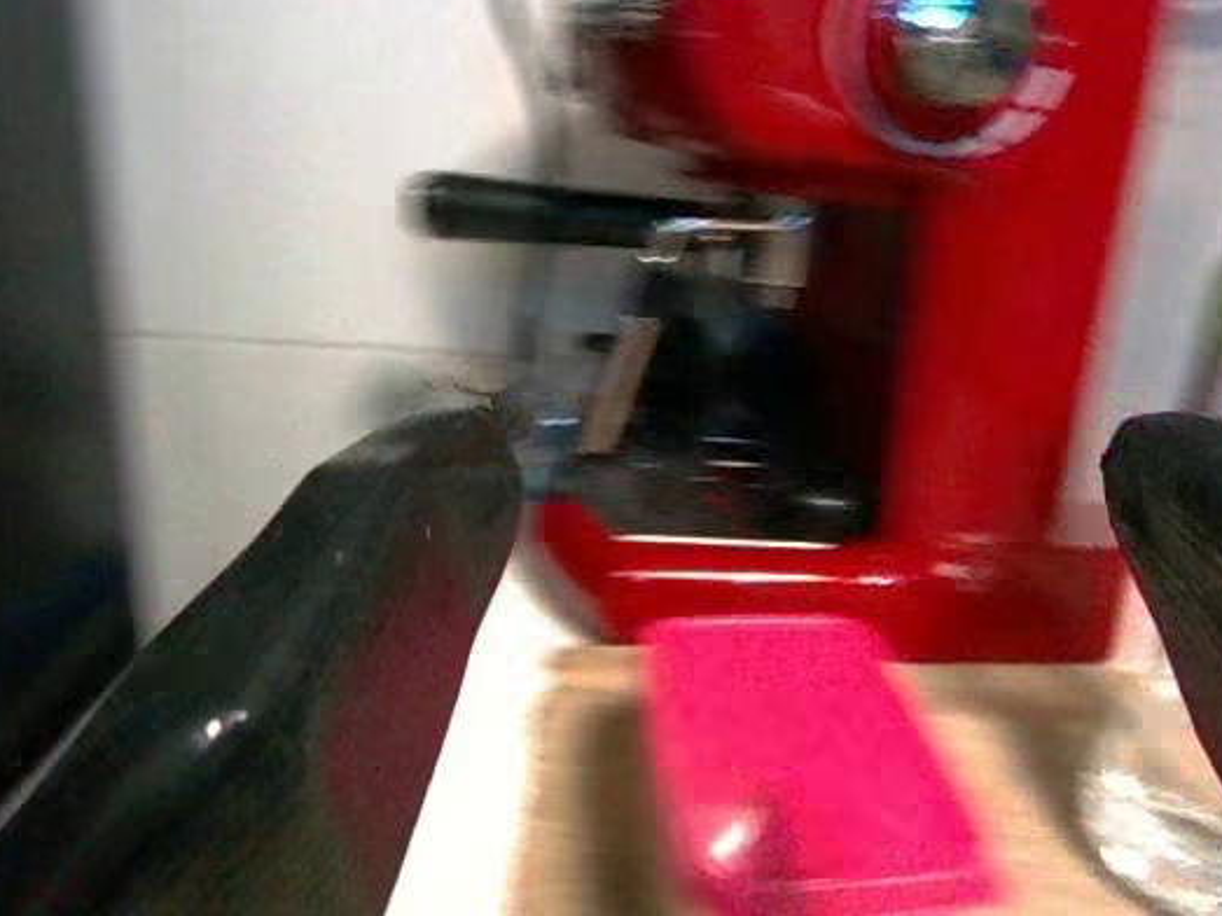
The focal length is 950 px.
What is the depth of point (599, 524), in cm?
34.5
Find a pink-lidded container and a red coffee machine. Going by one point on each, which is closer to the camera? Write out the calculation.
Pink-lidded container: at (807, 793), depth ≈ 19.4 cm
Red coffee machine: at (956, 99), depth ≈ 28.0 cm
Comparison: 19.4 < 28.0
Closer: pink-lidded container
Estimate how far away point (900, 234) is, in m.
0.317
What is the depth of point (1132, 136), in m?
0.304
